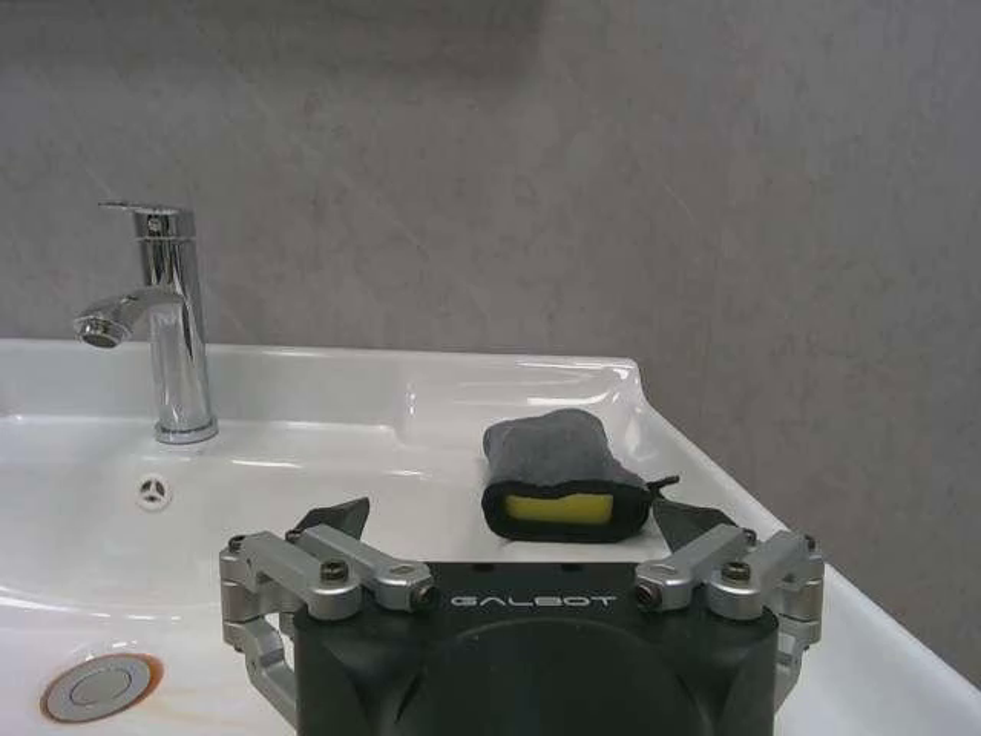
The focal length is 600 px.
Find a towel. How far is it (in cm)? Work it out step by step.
Position in the image: (563, 477)
Opposite edges: (488, 474), (678, 479)
Span in the image = √((678 − 488)² + (479 − 474)²) = 190 px
Actual span ≈ 11.4 cm
Depth = focal length × actual span / span in the image = 600 × 11.4 / 190 = 36.0 cm
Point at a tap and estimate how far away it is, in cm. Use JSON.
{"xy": [166, 325], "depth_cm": 47.2}
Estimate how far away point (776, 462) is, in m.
0.61
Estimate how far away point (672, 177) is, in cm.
54.9
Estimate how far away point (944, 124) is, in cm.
54.9
